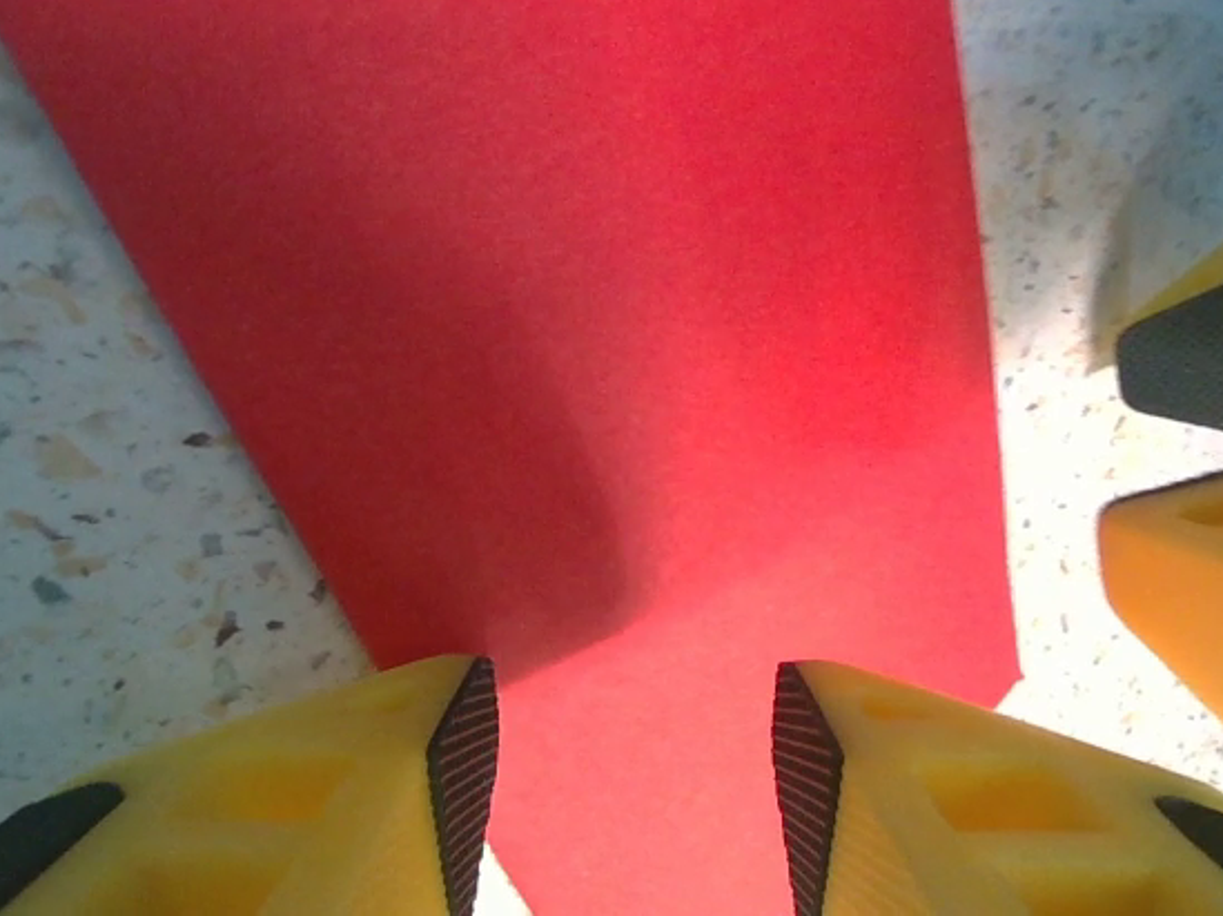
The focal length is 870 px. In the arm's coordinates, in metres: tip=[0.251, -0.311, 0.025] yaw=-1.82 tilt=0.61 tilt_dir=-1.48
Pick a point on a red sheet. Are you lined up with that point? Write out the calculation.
Red sheet: pixel (531, 179)
Where the gripper would land, going straight down: (571, 636)
Gap right in the picture ≈ -0.003 m
Gap up in the picture ≈ 0.054 m
Picture right, in the arm's axes = (cos(yaw), sin(yaw)) = (cos(-1.82), sin(-1.82)) = (-0.247, -0.969)
Picture up, in the arm's axes = (-sin(yaw), cos(yaw)) = (0.969, -0.247)
Move = gap right * picture right + gap up * picture up = -0.003 * (-0.247, -0.969) + 0.054 * (0.969, -0.247) = (0.053, -0.010) m
Target = tip + move = (0.251, -0.311) + (0.053, -0.010) = (0.304, -0.321) m
Distance to move = sqrt(0.053^2 + (-0.010)^2) = 0.054 m
Lined up (within 0.02 m)? 0.054 >= 0.02, so no
